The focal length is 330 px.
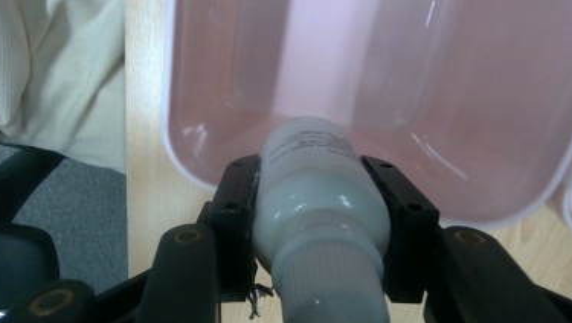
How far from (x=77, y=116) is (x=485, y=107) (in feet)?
1.011

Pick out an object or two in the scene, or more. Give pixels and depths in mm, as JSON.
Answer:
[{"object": "pale garment", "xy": [35, 64], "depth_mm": 259}, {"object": "small white bottle", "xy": [316, 194], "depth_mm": 73}]

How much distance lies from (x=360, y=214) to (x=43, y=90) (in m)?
0.303

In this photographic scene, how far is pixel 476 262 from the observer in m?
0.064

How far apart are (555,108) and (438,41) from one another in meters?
0.108

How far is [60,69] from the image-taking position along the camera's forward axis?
10.45 inches

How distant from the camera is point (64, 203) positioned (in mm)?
933

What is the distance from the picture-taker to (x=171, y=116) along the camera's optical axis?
125 mm

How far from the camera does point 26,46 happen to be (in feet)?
0.782

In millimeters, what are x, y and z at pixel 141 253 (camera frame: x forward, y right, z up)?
(296, -132, -84)

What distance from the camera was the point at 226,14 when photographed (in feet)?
0.724

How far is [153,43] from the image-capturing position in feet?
0.758

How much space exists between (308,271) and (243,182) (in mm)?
35

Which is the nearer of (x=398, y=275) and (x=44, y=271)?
(x=398, y=275)

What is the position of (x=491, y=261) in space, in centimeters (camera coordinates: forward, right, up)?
(6.4, 3.9, -1.9)

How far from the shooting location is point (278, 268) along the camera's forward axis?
67 mm

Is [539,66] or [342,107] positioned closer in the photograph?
[539,66]

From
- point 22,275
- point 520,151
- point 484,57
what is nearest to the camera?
point 520,151
